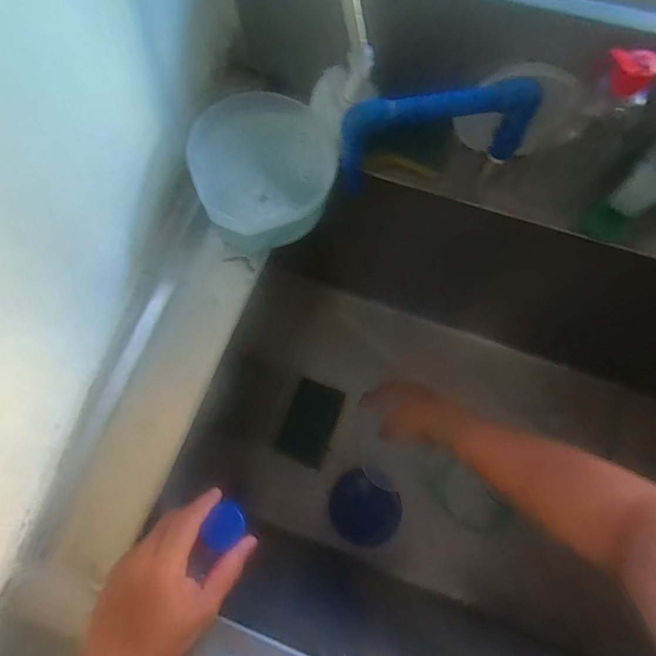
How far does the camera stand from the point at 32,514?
1.126 ft

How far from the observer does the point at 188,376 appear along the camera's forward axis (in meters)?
0.41

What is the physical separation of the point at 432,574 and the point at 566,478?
1.562ft

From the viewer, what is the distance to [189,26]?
0.40m

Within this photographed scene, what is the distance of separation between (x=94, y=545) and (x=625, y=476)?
460 millimetres

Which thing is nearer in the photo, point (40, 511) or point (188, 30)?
point (40, 511)

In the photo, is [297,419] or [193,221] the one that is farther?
[297,419]

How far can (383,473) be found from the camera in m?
0.70

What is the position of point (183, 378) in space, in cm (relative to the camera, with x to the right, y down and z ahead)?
(-14.4, 5.1, 40.5)

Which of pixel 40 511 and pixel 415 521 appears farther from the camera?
pixel 415 521

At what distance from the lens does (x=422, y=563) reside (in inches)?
28.25

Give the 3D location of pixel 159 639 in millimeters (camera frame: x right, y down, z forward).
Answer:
(-122, 226, 294)

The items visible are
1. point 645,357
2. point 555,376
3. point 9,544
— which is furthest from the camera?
point 555,376

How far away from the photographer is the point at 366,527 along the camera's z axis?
0.67 m

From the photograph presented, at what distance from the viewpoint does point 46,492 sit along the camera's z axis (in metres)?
0.35

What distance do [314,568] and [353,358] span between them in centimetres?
37.3

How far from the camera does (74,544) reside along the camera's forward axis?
0.37 m

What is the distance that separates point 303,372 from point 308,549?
31.2cm

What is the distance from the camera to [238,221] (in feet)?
1.27

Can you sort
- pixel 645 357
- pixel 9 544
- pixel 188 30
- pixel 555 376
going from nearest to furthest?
pixel 9 544, pixel 188 30, pixel 645 357, pixel 555 376

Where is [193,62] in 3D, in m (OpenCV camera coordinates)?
(-0.137, -0.272, 0.414)

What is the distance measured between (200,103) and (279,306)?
16.62 inches

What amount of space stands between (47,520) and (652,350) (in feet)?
2.76
